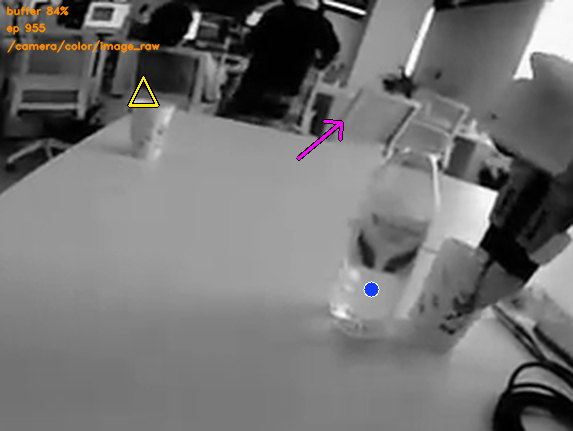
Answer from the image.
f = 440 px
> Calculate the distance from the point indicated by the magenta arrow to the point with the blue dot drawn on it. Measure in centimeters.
195 cm
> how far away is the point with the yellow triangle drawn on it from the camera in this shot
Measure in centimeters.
240 cm
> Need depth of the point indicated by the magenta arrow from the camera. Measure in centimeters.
220 cm
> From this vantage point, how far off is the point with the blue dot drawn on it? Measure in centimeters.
33 cm
